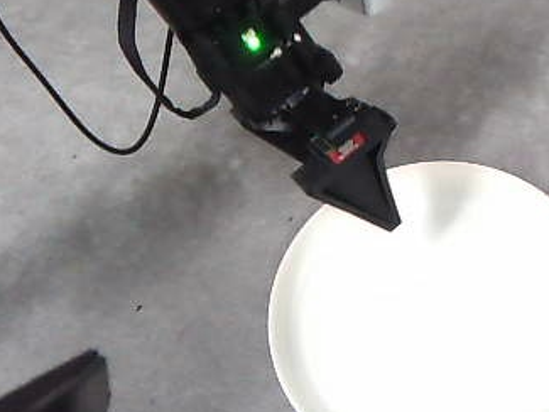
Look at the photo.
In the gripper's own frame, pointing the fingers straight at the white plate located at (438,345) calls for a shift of 3.1 centimeters right and 18.7 centimeters down.
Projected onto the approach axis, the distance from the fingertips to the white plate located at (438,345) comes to 29.9 centimeters.
